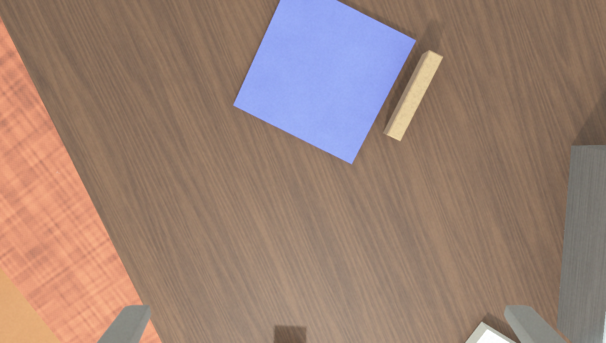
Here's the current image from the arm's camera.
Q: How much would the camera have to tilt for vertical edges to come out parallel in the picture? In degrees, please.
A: 80
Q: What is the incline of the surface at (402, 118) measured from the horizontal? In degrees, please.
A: 0
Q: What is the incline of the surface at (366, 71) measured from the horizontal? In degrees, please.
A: 0
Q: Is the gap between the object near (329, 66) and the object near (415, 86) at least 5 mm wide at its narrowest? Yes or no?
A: yes
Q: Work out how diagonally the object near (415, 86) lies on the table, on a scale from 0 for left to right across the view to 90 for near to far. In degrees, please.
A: 65
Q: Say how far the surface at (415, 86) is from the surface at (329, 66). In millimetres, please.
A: 58
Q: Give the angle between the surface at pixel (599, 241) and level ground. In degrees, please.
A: 90
